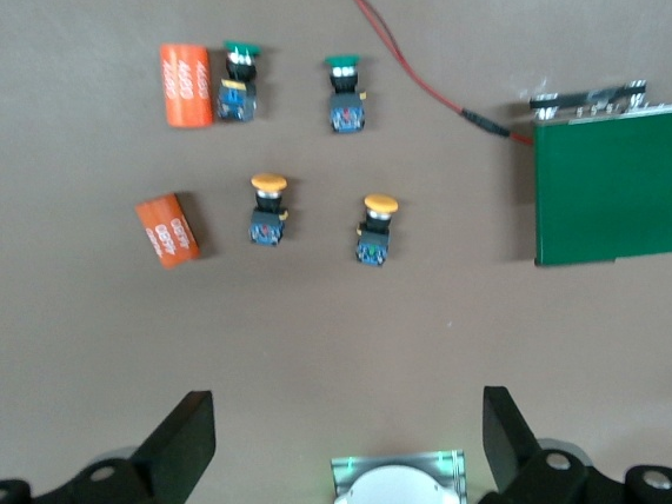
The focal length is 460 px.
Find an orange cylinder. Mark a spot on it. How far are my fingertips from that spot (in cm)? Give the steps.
Where the fingertips would meet: at (351, 398), depth ≈ 16.4 cm
Orange cylinder: at (186, 86), depth ≈ 46.7 cm
Forward = object depth - fingertip depth = 46.7 - 16.4 = 30.3 cm
Right of the fingertips ≈ -18.9 cm
Down from the fingertips ≈ -20.6 cm
Total distance = sqrt(forward^2 + right^2 + down^2) = sqrt(30.3^2 + (-18.9)^2 + (-20.6)^2) = 41.2 cm
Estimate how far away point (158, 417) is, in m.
0.655
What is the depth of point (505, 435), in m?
0.120
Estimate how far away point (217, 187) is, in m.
0.545
